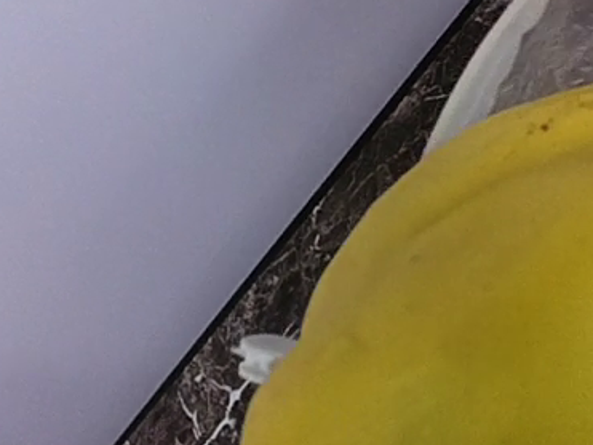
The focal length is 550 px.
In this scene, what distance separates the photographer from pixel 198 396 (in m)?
0.56

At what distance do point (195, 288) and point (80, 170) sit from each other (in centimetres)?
18.8

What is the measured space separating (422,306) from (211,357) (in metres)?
0.54

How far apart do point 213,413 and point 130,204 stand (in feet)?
0.75

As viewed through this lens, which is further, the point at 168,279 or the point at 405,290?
the point at 168,279

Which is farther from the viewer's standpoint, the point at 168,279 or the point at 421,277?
the point at 168,279

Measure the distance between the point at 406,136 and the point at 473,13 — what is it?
5.43 inches

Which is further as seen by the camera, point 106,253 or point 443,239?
point 106,253

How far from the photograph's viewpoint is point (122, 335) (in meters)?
0.58

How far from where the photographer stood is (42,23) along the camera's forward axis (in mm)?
383

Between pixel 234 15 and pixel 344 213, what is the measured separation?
205 mm

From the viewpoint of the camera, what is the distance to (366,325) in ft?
0.21

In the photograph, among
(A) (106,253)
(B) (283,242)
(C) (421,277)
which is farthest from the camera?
(B) (283,242)

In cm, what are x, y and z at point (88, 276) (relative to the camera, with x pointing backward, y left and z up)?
(-52.7, 21.0, -5.5)

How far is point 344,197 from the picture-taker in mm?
517

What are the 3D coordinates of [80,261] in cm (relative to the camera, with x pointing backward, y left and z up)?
(-51.5, 21.4, -4.0)

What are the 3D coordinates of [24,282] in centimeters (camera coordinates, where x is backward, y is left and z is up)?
(-50.4, 27.2, -6.2)

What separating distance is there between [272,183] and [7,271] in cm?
28.2

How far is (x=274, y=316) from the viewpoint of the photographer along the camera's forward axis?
20.80 inches

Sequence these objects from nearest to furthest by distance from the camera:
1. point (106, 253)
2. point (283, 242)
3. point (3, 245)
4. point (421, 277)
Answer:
point (421, 277), point (3, 245), point (106, 253), point (283, 242)

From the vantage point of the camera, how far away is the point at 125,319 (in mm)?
575

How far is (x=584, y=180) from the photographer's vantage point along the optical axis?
0.06 m

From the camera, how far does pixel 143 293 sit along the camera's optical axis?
0.56 metres
